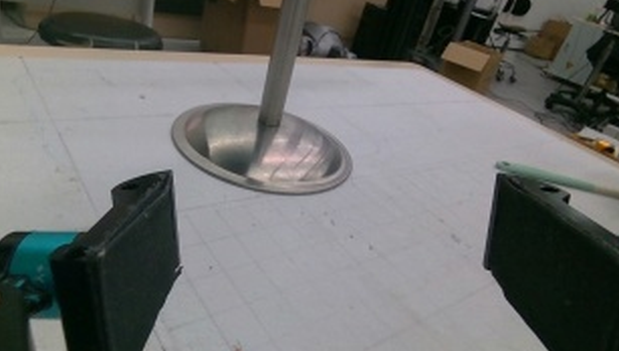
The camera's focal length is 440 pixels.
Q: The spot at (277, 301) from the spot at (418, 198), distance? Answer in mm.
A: ~175 mm
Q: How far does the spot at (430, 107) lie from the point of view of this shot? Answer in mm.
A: ~577 mm
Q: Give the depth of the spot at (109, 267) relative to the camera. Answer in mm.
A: ~66 mm
